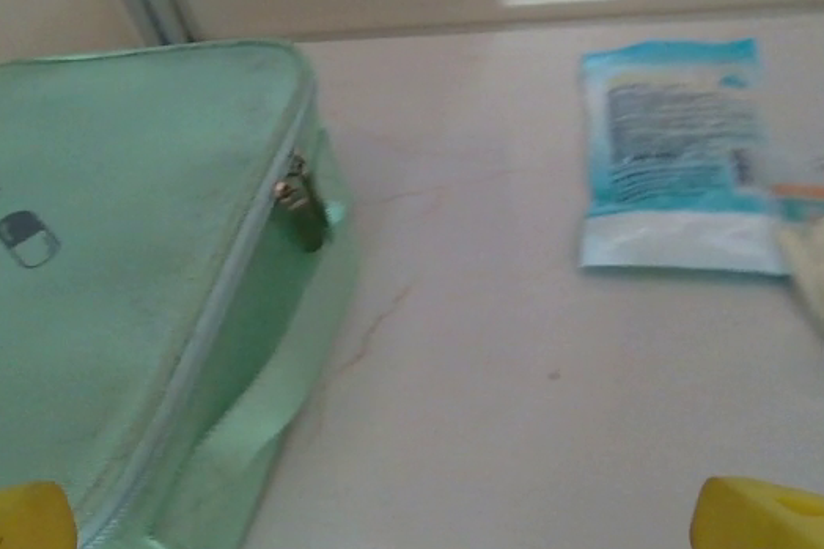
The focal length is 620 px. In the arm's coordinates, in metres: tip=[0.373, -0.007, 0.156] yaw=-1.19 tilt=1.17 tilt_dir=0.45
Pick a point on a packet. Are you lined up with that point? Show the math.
Packet: at (684, 159)
Spot straight below the gripper: below the image
Error right in the image ≈ 0.127 m
Error up in the image ≈ 0.199 m
Image right, in the arm's axes = (cos(yaw), sin(yaw)) = (cos(-1.19), sin(-1.19)) = (0.372, -0.928)
Image up, in the arm's axes = (-sin(yaw), cos(yaw)) = (0.928, 0.372)
Move = error right × image right + error up × image up = 0.127 × (0.372, -0.928) + 0.199 × (0.928, 0.372) = (0.232, -0.044) m
Target = tip + move = (0.373, -0.007) + (0.232, -0.044) = (0.605, -0.051) m
Distance to move = √(0.232² + (-0.044)²) = 0.236 m
Lined up (within 0.02 m)? 0.236 ≥ 0.02, so no
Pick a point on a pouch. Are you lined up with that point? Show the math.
Pouch: at (73, 301)
Spot straight below the gripper: below the image
Error right in the image ≈ -0.117 m
Error up in the image ≈ 0.100 m
Image right, in the arm's axes = (cos(yaw), sin(yaw)) = (cos(-1.19), sin(-1.19)) = (0.372, -0.928)
Image up, in the arm's axes = (-sin(yaw), cos(yaw)) = (0.928, 0.372)
Move = error right × image right + error up × image up = -0.117 × (0.372, -0.928) + 0.100 × (0.928, 0.372) = (0.049, 0.146) m
Target = tip + move = (0.373, -0.007) + (0.049, 0.146) = (0.422, 0.139) m
Distance to move = √(0.049² + 0.146²) = 0.154 m
Lined up (within 0.02 m)? 0.154 ≥ 0.02, so no
